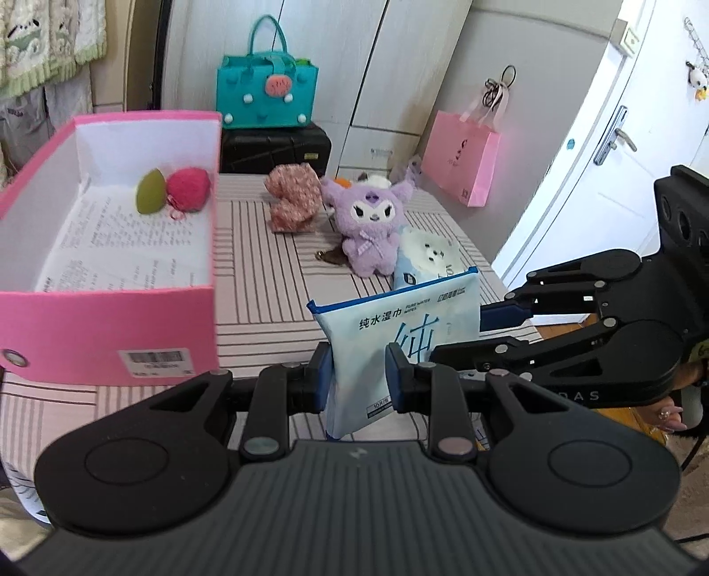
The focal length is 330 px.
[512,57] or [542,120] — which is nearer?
[542,120]

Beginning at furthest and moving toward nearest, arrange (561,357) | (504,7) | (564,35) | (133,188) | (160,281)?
(504,7) > (564,35) > (133,188) > (160,281) > (561,357)

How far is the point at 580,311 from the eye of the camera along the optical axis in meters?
0.175

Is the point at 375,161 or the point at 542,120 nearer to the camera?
the point at 542,120

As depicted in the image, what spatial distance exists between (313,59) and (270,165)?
41.1 cm

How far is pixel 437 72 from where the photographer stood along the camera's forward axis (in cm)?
112.9

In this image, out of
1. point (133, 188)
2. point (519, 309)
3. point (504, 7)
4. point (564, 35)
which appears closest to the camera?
point (519, 309)

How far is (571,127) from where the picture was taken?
0.694m

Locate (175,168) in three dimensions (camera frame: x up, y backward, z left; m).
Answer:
(0.133, -0.360, 0.230)

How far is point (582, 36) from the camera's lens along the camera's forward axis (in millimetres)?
575

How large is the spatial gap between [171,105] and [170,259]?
890mm

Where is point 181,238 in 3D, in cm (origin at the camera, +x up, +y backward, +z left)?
(3.8, -32.2, 19.1)

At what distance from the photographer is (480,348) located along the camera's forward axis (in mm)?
174

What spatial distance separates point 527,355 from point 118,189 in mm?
466

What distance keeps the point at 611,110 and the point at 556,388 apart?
0.985 meters

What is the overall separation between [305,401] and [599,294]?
173mm

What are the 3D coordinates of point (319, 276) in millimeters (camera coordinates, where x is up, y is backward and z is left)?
(-4, -349, 39)

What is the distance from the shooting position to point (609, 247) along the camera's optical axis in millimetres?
1105

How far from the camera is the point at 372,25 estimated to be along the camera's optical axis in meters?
0.913

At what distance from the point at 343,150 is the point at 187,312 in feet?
3.985

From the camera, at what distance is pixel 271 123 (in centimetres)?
90.2

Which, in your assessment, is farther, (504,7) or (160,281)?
(504,7)

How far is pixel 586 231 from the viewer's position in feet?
3.270
